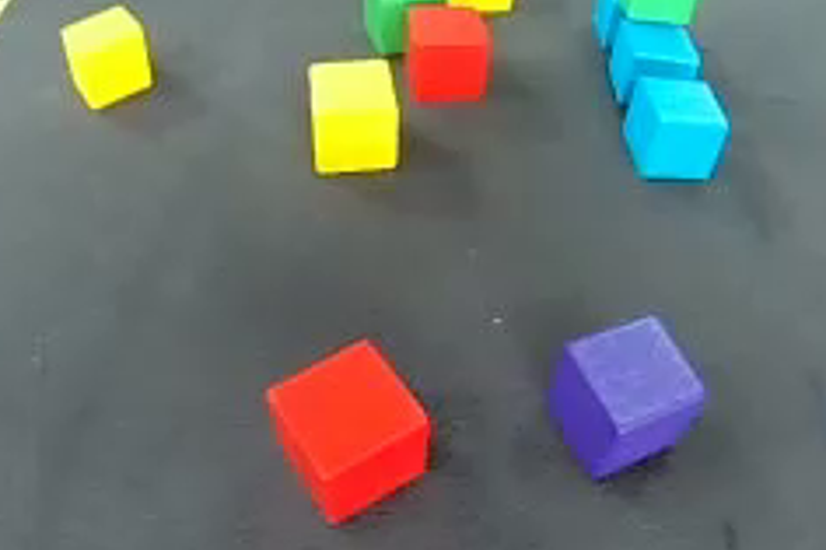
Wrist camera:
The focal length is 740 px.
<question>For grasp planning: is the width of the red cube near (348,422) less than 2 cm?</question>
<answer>no</answer>
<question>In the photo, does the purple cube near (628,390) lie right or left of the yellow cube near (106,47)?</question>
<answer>right</answer>
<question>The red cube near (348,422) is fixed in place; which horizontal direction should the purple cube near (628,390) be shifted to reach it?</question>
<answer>left</answer>
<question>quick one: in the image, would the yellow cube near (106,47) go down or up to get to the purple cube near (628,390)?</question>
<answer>down</answer>
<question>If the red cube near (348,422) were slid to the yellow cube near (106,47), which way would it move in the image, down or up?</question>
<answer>up</answer>
